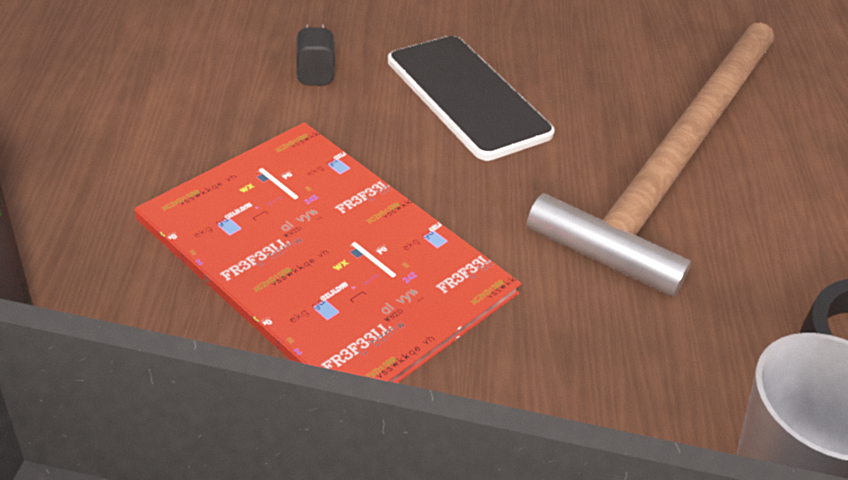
- width across the plug near (315,56): 3 cm
- point-to-point distance the plug near (315,56)–the hammer near (652,183): 28 cm
- est. length of the plug near (315,56): 5 cm
- nearer of the phone near (470,97) and the book near (327,258): the book
- depth at the hammer near (652,183): 72 cm
